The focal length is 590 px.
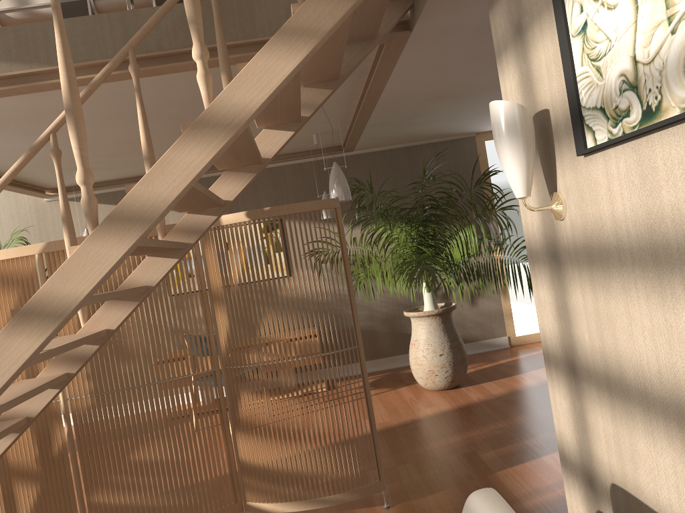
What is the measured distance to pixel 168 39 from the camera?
292 cm

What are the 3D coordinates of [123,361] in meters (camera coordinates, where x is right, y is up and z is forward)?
(-1.09, -0.52, 2.94)

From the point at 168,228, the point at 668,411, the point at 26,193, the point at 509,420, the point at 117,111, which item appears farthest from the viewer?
the point at 26,193

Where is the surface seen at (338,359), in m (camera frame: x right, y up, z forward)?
(-0.04, -1.13, 6.46)

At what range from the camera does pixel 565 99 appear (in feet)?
4.97

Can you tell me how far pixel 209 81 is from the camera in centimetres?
189

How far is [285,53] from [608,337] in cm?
127

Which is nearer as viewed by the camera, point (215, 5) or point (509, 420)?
point (215, 5)

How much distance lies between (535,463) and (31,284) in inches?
112

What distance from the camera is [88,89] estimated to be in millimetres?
2768

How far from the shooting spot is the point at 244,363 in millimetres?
3034

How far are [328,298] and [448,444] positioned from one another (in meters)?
2.82

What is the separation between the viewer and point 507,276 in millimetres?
5198

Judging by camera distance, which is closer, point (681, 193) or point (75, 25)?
point (681, 193)

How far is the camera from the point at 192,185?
1.92 m

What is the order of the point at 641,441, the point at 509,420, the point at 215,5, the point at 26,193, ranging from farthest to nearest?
the point at 26,193 > the point at 509,420 > the point at 215,5 > the point at 641,441

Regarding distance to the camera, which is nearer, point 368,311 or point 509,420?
point 509,420

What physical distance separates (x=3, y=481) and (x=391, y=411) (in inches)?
111

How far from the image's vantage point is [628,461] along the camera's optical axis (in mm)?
1497

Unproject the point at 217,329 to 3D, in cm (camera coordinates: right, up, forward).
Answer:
(-65, -38, 309)

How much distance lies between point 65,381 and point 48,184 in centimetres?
378

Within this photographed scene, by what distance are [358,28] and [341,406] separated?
11.5 feet

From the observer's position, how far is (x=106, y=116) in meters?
3.87
